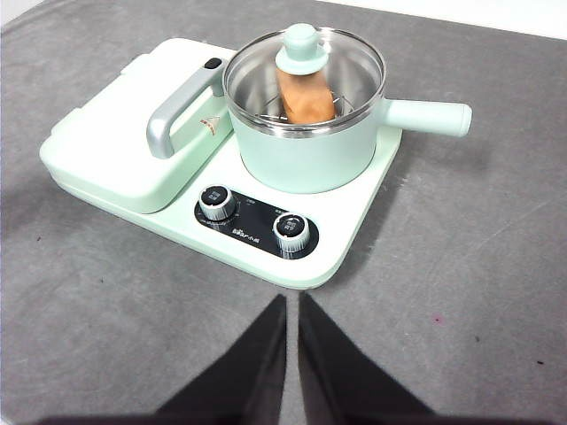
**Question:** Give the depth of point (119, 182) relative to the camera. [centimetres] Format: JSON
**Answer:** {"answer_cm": 39.8}

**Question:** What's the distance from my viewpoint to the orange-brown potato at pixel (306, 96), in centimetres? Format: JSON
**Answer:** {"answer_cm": 38.6}

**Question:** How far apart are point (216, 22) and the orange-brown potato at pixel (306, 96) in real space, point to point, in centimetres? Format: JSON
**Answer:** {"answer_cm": 45.6}

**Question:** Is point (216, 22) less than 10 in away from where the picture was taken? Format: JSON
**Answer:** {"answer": false}

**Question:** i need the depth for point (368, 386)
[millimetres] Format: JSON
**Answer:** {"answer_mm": 74}

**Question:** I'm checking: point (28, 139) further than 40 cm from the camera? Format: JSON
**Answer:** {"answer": true}

